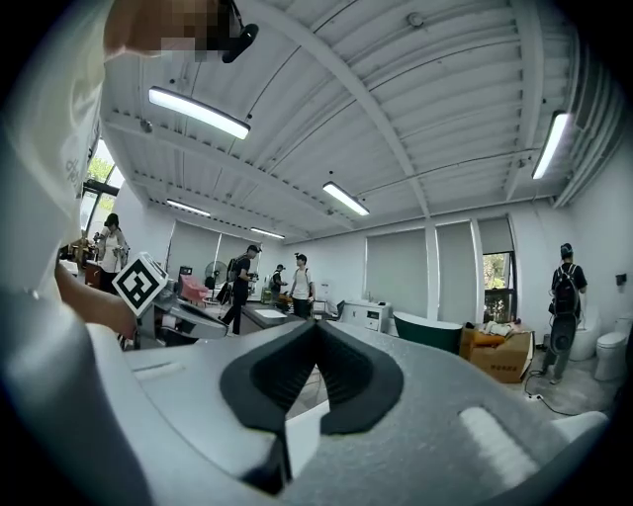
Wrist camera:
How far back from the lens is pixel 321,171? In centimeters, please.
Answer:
205.8 cm
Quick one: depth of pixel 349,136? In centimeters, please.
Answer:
143.1 cm
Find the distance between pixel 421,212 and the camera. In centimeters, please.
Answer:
260.3 cm
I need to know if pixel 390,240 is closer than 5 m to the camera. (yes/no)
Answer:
yes
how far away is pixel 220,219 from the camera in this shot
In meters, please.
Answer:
4.143 m
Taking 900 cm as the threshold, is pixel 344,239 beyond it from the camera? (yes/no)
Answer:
no
